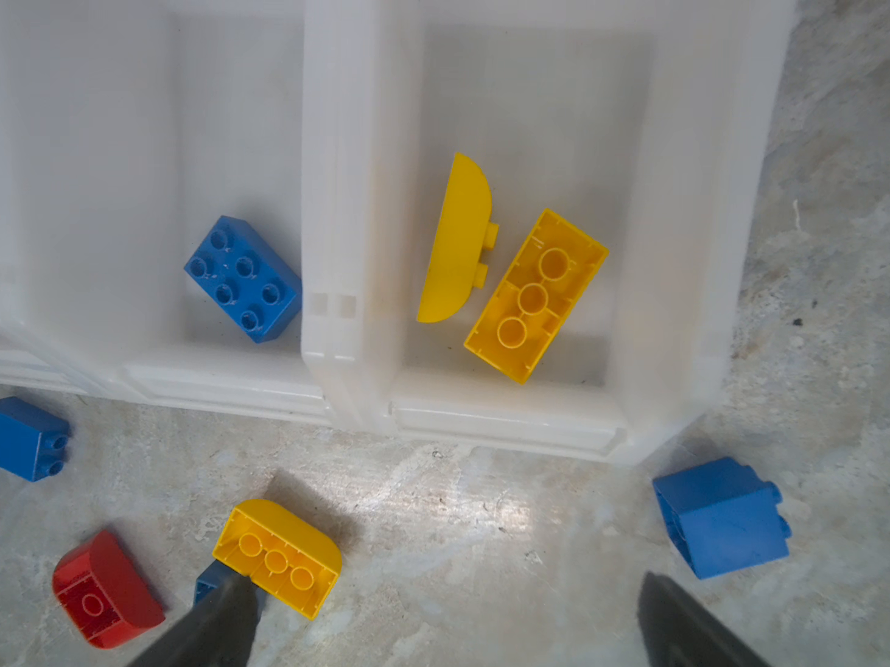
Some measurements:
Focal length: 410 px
[request] Drag the blue lego @ column 728, row 528 horizontally toward the nearest side edge of the frame. Which of its sides is at the back, right or left?
[1] left
[2] right
[reply] 1
[request] Suppose a tracker confused the two and placed the blue lego @ column 728, row 528 at the small blue studded plastic brick @ column 22, row 439's location. In the image, is its error toward the left or right?
[1] left
[2] right
[reply] 1
[request] Relative to the small blue studded plastic brick @ column 22, row 439, does the gripper go toward or away from it when sliding slightly right in the camera's view?
[1] toward
[2] away from
[reply] 2
